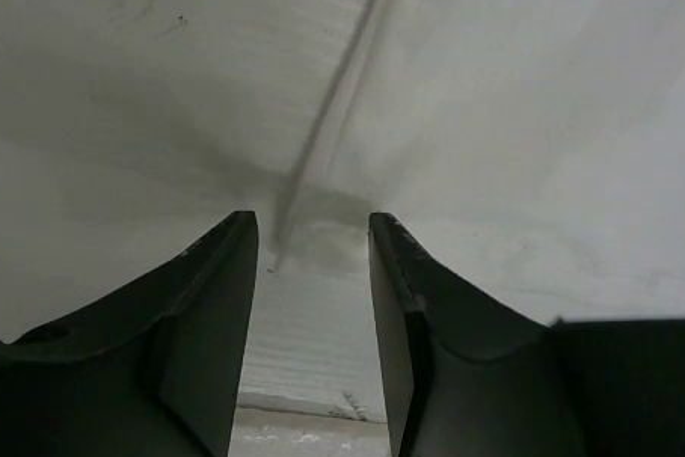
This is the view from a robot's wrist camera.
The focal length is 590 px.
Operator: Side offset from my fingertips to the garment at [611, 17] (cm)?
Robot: right 7.9
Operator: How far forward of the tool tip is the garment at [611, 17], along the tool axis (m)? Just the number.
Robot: 0.045
